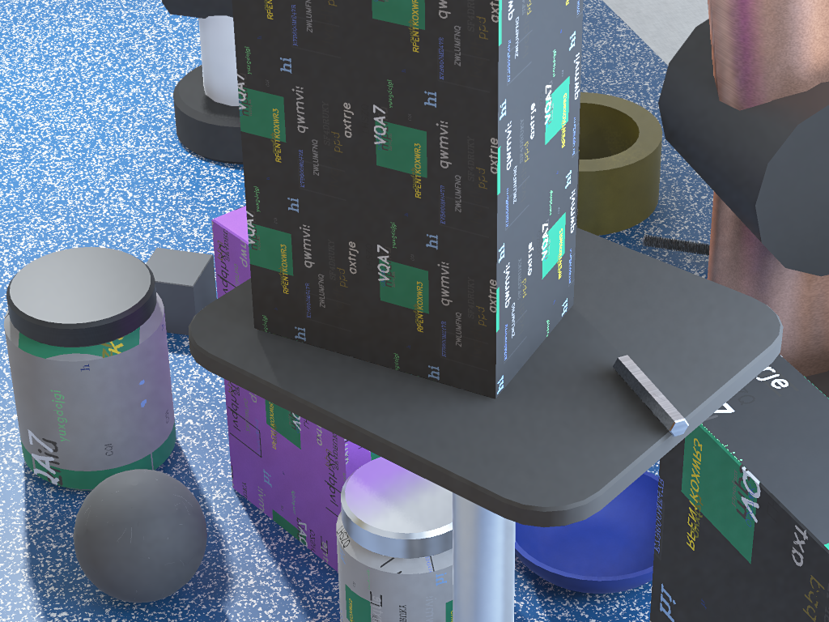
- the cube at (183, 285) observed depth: 50 inches
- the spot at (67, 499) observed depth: 45 inches
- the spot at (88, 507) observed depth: 42 inches
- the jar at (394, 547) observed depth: 38 inches
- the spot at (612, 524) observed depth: 44 inches
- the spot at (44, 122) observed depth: 59 inches
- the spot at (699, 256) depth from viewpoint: 53 inches
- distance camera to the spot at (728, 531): 33 inches
